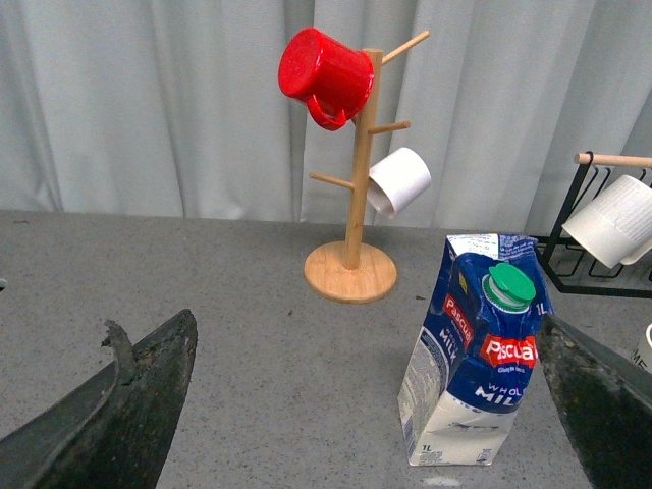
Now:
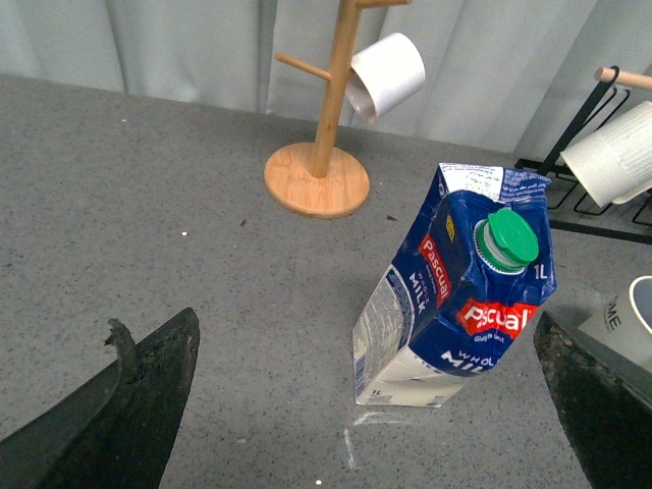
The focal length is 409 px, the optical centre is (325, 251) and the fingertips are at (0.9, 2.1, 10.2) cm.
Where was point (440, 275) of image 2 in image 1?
[463, 325]
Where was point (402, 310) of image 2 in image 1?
[438, 364]
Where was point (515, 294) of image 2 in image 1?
[525, 330]
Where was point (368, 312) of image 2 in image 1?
[409, 375]
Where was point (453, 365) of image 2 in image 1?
[487, 400]
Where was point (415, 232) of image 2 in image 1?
[437, 295]
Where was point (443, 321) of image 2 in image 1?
[471, 360]
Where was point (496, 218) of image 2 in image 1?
[496, 270]
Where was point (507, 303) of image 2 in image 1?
[520, 338]
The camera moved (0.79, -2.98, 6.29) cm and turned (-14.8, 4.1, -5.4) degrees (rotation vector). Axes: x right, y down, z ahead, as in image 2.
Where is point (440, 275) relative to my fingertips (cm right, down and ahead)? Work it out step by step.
Same point in image 1: (463, 325)
Lens distortion: small
Without the rotation = (463, 325) rotated by (14.8, -4.1, 5.4) degrees = (427, 229)
Shift in y = 229 - 275 = -46 px
Pixels from centre = 229 - 251 = -22 px
Depth = (focal length * move down - pixels from centre * move ahead) / shift = (409 * (-2.98) - (-22) * 6.29) / (-46) = (-1218.82 - (-138.38)) / (-46) = -1080.44 / (-46) = 23.5 cm
Right of the camera = (x - centre x) * depth / focal length = (440 - 325) * 23.5 / 409 = 6.6 cm
Down from the camera = (y - centre y) * depth / focal length = (275 - 251) * 23.5 / 409 = 1.4 cm
Offset = (right, down, depth) - fingertips = (6.6, 1.4, 23.5) - (0.9, 2.1, 10.2) = (5.7, -0.7, 13.3) cm
Between the fingers? no
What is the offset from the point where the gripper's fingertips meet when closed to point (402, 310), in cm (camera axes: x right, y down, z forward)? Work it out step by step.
Same point in image 1: (438, 364)
Lens distortion: small
Without the rotation = (438, 364) rotated by (14.8, -4.1, 5.4) degrees = (398, 263)
Shift in y = 263 - 310 = -47 px
Pixels from centre = 263 - 251 = 12 px
Depth = (focal length * move down - pixels from centre * move ahead) / shift = (409 * (-2.98) - 12 * 6.29) / (-47) = (-1218.82 - 75.48) / (-47) = -1294.3 / (-47) = 27.5 cm
Right of the camera = (x - centre x) * depth / focal length = (402 - 325) * 27.5 / 409 = 5.2 cm
Down from the camera = (y - centre y) * depth / focal length = (310 - 251) * 27.5 / 409 = 4.0 cm
Offset = (right, down, depth) - fingertips = (5.2, 4.0, 27.5) - (0.9, 2.1, 10.2) = (4.3, 1.9, 17.3) cm
Between the fingers? no
